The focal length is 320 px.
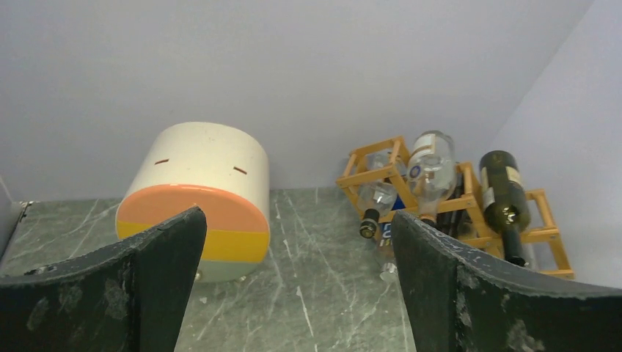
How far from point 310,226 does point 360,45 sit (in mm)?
409

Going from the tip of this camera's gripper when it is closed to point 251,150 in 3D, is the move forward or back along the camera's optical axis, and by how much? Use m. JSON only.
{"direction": "forward", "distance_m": 0.398}

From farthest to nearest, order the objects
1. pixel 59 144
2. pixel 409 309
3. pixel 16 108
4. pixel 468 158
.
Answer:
pixel 468 158 → pixel 59 144 → pixel 16 108 → pixel 409 309

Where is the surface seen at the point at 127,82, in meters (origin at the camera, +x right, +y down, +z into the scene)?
(-0.319, -0.167, 0.550)

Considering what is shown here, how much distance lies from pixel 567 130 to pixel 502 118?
0.16 m

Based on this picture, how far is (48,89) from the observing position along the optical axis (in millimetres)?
524

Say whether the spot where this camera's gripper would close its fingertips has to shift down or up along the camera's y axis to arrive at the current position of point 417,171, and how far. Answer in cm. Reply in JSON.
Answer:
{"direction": "up", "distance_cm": 3.0}

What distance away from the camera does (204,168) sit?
45.6cm

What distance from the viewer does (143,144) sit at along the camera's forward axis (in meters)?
0.64

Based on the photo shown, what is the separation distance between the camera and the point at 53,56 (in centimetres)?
49.2

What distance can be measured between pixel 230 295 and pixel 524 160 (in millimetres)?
823

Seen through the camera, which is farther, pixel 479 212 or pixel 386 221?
pixel 386 221

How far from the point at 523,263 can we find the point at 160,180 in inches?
21.95

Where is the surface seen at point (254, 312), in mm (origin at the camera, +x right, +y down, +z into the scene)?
(-102, 244, 572)

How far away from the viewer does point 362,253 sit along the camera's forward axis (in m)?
0.72

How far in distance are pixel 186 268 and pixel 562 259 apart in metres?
0.70

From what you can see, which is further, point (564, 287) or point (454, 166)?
point (454, 166)

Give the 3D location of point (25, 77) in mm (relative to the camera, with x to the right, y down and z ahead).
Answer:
(-457, -162, 502)

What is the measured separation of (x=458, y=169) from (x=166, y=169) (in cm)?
55.9

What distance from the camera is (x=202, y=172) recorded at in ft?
1.47

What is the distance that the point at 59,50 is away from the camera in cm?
48.9

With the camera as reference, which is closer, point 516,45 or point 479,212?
point 479,212

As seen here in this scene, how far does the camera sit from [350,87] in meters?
0.68

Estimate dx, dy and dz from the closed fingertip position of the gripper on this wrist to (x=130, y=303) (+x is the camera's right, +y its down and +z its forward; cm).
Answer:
(-4.4, 1.8, -6.2)

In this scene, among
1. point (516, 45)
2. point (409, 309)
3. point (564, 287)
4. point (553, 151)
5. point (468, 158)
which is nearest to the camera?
point (564, 287)

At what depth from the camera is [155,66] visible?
21.37 inches

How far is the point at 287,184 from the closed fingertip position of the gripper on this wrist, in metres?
0.68
